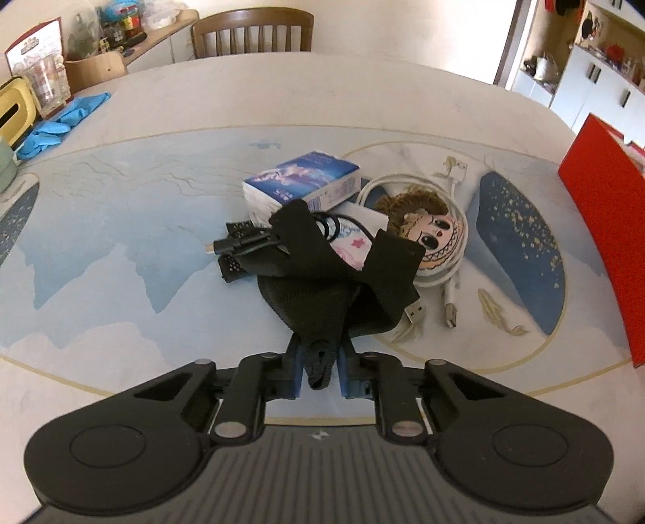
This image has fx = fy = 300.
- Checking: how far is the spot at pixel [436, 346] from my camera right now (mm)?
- roughly 183 millimetres
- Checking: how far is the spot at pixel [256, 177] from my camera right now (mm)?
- roughly 213 millimetres
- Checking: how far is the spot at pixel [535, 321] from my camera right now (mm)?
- roughly 193 millimetres
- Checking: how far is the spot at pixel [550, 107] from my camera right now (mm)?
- roughly 1750 millimetres
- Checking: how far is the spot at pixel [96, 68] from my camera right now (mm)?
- roughly 451 millimetres
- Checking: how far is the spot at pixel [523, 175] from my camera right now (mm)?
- roughly 300 millimetres
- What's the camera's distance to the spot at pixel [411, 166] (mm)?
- roughly 284 millimetres
